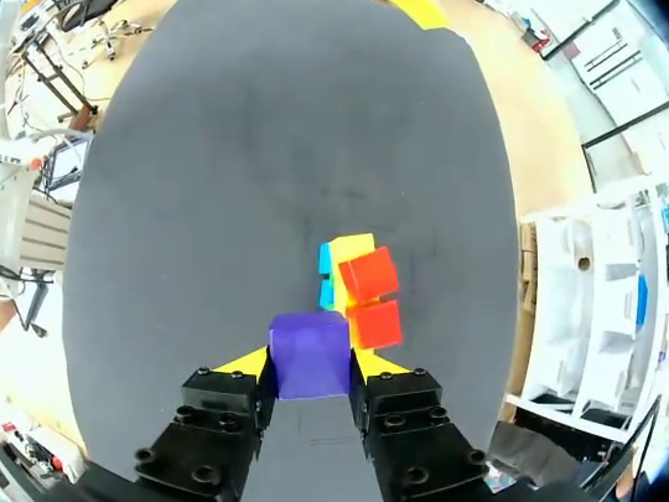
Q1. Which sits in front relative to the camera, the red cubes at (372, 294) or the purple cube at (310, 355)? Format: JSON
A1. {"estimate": "purple cube"}

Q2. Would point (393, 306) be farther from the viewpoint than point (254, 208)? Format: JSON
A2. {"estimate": false}

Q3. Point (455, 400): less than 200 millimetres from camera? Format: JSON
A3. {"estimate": false}

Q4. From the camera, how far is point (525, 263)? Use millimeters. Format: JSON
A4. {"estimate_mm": 1281}

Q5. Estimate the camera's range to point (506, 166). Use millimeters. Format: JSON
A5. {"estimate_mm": 377}

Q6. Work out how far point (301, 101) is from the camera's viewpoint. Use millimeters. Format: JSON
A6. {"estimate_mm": 305}

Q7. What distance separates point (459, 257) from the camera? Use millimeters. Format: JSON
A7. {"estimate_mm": 329}

